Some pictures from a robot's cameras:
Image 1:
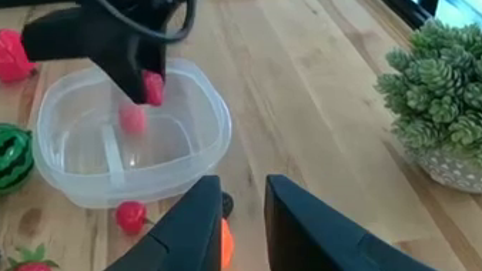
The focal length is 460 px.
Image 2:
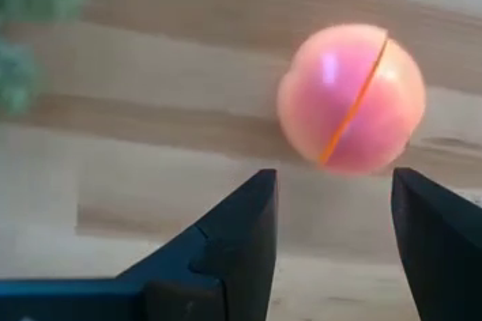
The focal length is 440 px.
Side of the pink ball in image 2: right.
